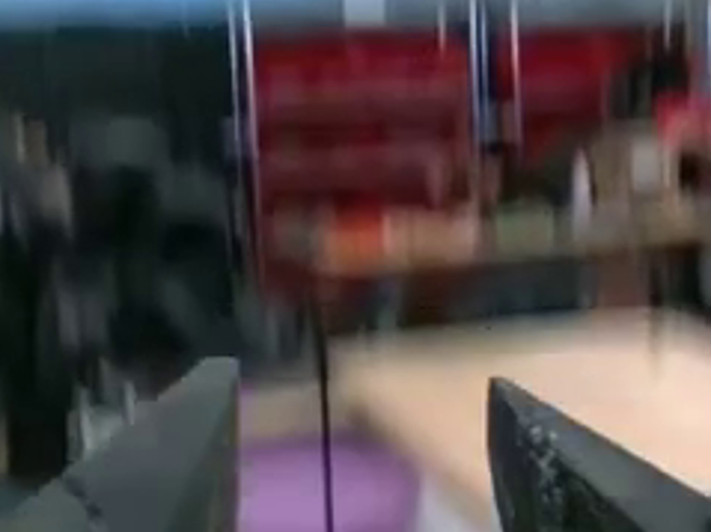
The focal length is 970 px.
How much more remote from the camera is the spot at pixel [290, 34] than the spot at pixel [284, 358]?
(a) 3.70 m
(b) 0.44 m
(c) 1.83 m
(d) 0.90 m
a
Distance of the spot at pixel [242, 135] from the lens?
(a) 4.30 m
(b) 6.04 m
a
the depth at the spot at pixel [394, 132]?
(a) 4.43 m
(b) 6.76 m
a
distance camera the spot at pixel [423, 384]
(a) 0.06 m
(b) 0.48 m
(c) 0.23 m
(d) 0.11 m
b
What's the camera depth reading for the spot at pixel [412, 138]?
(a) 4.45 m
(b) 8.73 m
a
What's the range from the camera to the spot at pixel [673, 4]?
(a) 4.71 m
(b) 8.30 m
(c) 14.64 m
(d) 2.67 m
a
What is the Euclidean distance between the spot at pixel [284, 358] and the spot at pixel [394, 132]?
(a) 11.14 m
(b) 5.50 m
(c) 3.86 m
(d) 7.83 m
c
